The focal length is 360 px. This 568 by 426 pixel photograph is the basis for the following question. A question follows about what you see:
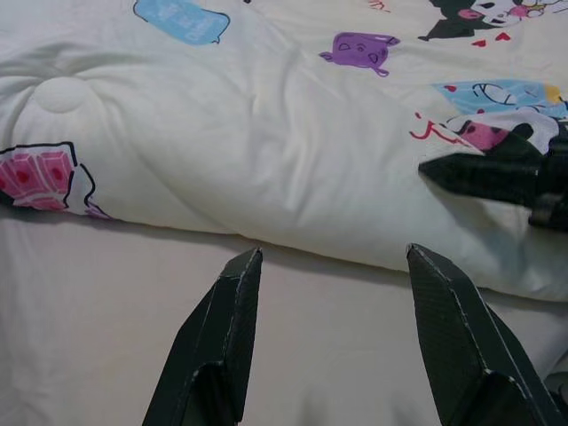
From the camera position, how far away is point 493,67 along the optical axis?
0.492m

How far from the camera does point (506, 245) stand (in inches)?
9.99

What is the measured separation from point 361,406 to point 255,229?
13.1cm

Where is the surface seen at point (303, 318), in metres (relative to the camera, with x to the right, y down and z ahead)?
(0.010, 0.075, 0.253)

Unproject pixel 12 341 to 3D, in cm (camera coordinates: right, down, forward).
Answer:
(-18.6, 8.7, 24.1)

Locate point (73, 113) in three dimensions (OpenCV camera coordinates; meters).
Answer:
(-0.152, -0.069, 0.252)

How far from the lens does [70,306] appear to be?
0.247m

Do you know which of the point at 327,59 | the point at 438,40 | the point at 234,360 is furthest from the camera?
the point at 438,40

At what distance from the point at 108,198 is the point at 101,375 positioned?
0.119 m

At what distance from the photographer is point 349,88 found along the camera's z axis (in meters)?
0.322

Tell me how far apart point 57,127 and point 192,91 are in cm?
9.6

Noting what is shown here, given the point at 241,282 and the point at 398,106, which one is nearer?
the point at 241,282

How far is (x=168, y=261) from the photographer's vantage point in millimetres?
272

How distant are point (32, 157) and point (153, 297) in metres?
0.130

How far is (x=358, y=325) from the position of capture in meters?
0.253

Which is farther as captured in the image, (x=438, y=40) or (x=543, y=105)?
(x=438, y=40)

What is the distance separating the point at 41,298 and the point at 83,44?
190 mm

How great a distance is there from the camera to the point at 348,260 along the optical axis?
26.8 cm

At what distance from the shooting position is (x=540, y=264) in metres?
0.252

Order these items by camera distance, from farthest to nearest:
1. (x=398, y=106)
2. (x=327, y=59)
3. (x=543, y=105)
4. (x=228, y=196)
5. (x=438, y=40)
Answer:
(x=438, y=40) > (x=327, y=59) > (x=543, y=105) > (x=398, y=106) > (x=228, y=196)

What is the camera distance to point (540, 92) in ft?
1.320

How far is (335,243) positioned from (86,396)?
0.590 feet

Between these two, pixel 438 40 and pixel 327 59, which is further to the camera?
pixel 438 40
